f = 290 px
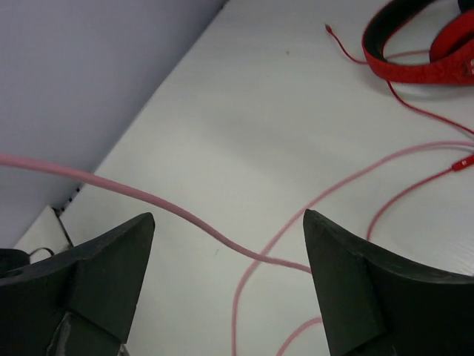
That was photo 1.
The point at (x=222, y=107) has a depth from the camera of 548 mm.
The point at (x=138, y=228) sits 126 mm from the camera.
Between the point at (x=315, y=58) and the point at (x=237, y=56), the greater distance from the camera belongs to the point at (x=237, y=56).
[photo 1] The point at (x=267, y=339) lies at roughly 319 mm from the camera.
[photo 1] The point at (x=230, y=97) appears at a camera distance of 549 mm.
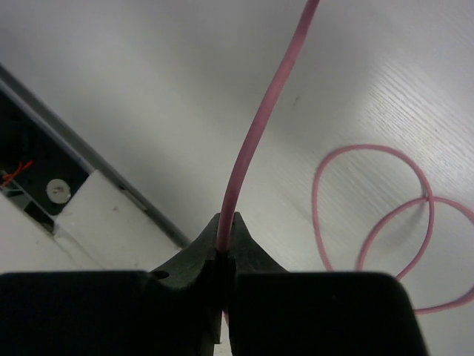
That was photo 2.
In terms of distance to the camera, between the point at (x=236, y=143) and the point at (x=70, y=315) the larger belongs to the point at (x=236, y=143).
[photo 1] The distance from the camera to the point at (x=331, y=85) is 438 mm.
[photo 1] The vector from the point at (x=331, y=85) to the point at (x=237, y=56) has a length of 243 mm.
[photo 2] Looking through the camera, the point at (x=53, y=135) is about 336 mm away.
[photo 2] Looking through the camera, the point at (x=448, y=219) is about 285 mm away.
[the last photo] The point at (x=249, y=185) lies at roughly 312 mm from the camera.
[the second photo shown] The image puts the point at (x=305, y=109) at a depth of 292 mm.
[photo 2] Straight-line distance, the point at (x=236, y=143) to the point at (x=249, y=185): 46 mm.
